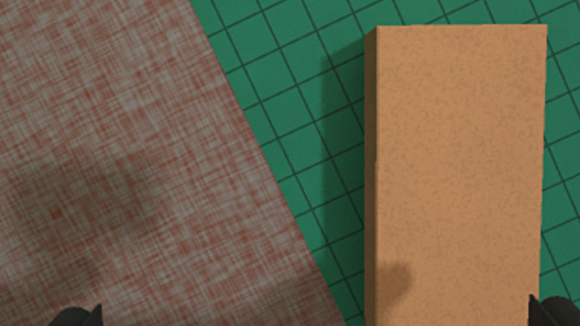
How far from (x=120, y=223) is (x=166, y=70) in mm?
80

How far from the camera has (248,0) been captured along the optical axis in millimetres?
267

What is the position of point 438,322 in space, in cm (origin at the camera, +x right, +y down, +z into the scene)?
(5.8, 6.2, 22.5)

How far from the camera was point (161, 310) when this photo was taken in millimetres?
296

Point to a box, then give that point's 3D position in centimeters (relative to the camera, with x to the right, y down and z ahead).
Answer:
(453, 196), at (6.3, 1.3, 21.7)

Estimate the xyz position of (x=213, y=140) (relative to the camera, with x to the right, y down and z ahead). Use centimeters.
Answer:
(-3.8, -1.1, 28.1)

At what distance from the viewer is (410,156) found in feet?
0.707

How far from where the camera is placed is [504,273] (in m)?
0.221

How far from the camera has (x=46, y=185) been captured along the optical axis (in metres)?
0.289

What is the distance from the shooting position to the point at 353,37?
268 mm

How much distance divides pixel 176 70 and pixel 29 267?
0.412 feet

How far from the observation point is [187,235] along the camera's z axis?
28.9cm

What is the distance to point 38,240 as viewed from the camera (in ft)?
0.963
